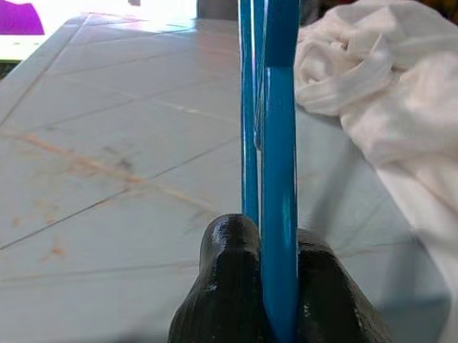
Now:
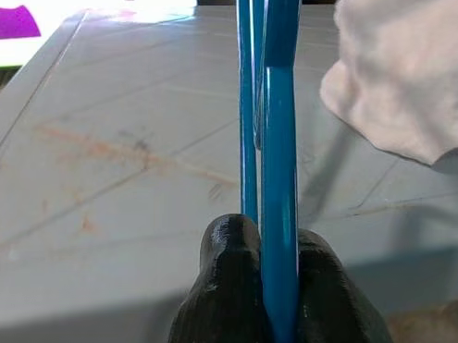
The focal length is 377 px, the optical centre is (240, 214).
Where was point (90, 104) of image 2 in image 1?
[78, 115]
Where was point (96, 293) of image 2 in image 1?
[56, 329]
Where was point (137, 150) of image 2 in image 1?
[120, 169]
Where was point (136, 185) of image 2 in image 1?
[114, 208]
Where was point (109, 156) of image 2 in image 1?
[90, 174]
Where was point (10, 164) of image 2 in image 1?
out of view
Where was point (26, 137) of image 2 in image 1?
[6, 146]
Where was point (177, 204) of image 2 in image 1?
[154, 233]
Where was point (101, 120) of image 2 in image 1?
[87, 133]
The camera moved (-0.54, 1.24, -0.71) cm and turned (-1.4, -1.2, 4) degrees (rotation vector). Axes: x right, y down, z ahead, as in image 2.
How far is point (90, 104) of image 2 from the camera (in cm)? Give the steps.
In image 1: (78, 115)
Lens distortion: small
Without the rotation = (78, 115) rotated by (1.4, 1.2, -4) degrees = (79, 117)
Shift in y = 117 − 104 = 13 px
Pixels from centre = 117 − 214 = -97 px
Depth = (focal length × move down − pixels from centre × move ahead) ÷ shift = (377 × 1.24 − (-97) × (-0.71)) ÷ 13 = (467.48 − 68.87) ÷ 13 = 398.61 ÷ 13 = 30.7 cm
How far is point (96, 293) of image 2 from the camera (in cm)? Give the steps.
In image 1: (56, 329)
Lens distortion: small
Without the rotation = (56, 329) rotated by (1.4, 1.2, -4) degrees = (75, 330)
Shift in y = 330 − 293 = 37 px
Pixels from centre = 330 − 214 = 116 px
Depth = (focal length × move down − pixels from centre × move ahead) ÷ shift = (377 × 1.24 − 116 × (-0.71)) ÷ 37 = (467.48 − (-82.36)) ÷ 37 = 549.84 ÷ 37 = 14.9 cm
